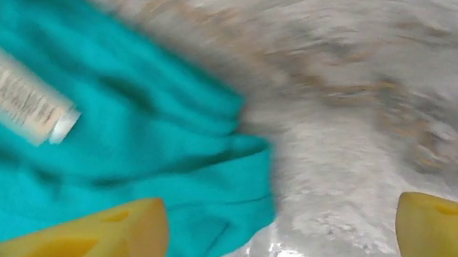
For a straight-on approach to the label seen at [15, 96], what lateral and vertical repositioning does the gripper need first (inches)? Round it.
left 4, then up 0
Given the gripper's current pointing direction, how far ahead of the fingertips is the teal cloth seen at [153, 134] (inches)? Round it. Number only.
2
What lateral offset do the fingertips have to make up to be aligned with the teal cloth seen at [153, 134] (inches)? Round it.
left 2
